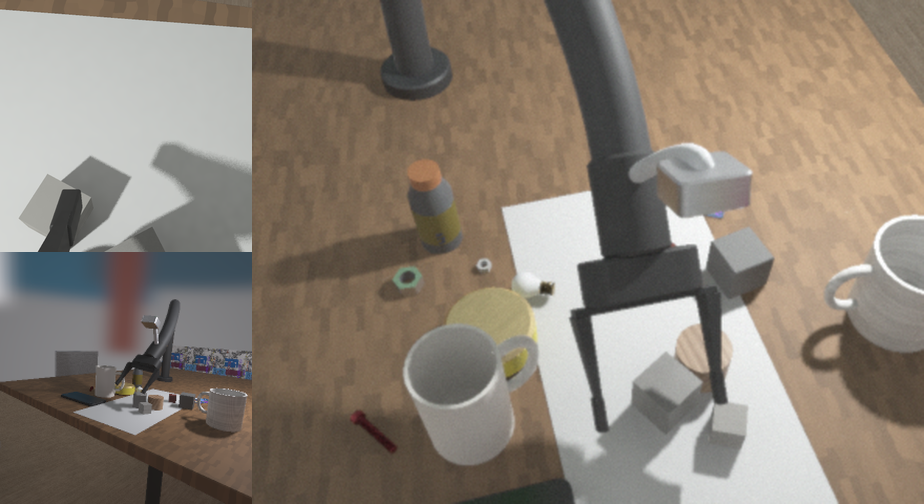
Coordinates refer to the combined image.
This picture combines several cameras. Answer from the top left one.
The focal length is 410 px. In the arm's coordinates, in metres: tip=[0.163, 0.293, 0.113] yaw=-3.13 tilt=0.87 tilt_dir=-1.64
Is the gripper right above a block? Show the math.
Block: pixel (47, 205)
Spot straight below the gripper: (163, 222)
Error right in the image ≈ -0.066 m
Error up in the image ≈ 0.004 m
Image right, in the arm's axes = (cos(yaw), sin(yaw)) = (cos(-3.13), sin(-3.13)) = (-1.000, -0.012)
Image up, in the arm's axes = (-sin(yaw), cos(yaw)) = (0.012, -1.000)
Move = error right · image right + error up · image up = -0.066 · (-1.000, -0.012) + 0.004 · (0.012, -1.000) = (0.066, -0.003) m
New position = tip + move = (0.163, 0.293) + (0.066, -0.003) = (0.229, 0.290) m
Length of the move = √(0.066² + (-0.003)²) = 0.066 m
Lined up (within 0.02 m)? 0.066 ≥ 0.02, so no
